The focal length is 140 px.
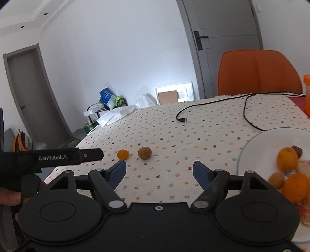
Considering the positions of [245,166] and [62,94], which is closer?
[245,166]

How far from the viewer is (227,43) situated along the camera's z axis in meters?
1.284

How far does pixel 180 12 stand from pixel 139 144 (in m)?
1.626

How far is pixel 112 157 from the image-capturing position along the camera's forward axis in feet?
1.094

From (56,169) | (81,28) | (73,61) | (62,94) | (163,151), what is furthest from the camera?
(62,94)

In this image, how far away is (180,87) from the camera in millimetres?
1702

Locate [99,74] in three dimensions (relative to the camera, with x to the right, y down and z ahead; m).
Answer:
(-0.885, -0.795, 1.908)

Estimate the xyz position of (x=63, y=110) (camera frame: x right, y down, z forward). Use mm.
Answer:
(-1930, -370, 2450)

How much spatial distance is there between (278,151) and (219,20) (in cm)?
163.9

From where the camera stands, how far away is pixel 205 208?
0.053 m

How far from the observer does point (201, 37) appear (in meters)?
1.338

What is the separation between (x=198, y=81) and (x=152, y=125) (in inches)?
54.80

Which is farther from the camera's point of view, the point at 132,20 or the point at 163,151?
the point at 132,20

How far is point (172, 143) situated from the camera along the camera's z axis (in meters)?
0.325

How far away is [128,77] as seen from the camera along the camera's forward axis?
1831mm

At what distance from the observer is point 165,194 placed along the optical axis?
20.9 centimetres

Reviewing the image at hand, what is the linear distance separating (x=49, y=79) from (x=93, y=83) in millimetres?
1218
